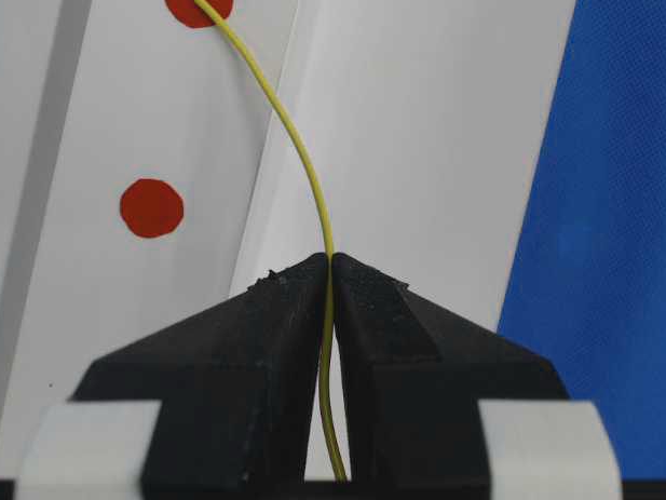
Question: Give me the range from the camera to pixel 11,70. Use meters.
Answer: 0.187 m

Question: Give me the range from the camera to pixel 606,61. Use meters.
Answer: 0.226 m

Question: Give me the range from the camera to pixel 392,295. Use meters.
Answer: 0.125 m

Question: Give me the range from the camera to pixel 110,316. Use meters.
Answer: 0.184 m

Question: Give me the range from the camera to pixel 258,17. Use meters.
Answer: 0.179 m

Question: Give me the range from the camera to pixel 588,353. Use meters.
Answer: 0.233 m

